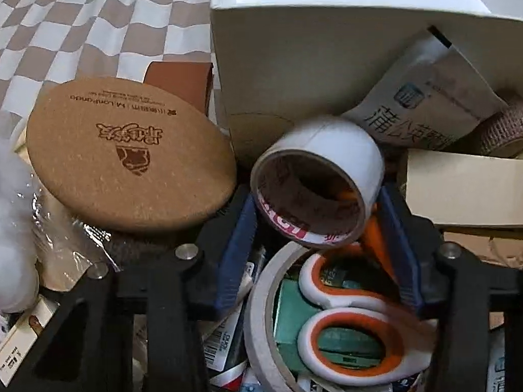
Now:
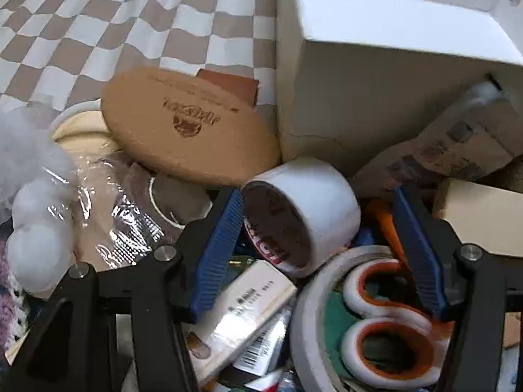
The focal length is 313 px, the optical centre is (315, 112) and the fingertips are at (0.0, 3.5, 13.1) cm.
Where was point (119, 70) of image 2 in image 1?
[79, 71]
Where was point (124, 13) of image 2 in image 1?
[85, 14]
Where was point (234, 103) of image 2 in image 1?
[171, 104]
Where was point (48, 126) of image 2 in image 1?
[10, 137]
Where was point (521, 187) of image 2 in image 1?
[498, 153]
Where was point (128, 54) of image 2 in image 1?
[89, 55]
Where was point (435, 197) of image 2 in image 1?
[398, 173]
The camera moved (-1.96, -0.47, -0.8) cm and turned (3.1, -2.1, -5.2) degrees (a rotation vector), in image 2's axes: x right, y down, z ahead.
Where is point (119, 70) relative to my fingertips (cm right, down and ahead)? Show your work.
Match in image 1: (79, 71)
Lens distortion: too large to triangulate
Depth ~ 21.2 cm
Right of the camera ~ -15.6 cm
Down from the camera ~ -3.4 cm
From the fingertips = (right, down, depth) - fingertips = (-15.6, -3.4, 21.2) - (0.0, 3.5, 13.1) = (-15.6, -6.9, 8.1) cm
If I closed now, would that point be between the fingertips? no
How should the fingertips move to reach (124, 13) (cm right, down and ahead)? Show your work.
Match in image 1: (85, 14)
Lens distortion: too large to triangulate
Depth ~ 25.6 cm
Right of the camera ~ -18.9 cm
Down from the camera ~ -9.8 cm
From the fingertips = (right, down, depth) - fingertips = (-18.9, -9.8, 25.6) - (0.0, 3.5, 13.1) = (-18.9, -13.3, 12.5) cm
If I closed now, would that point be between the fingertips? no
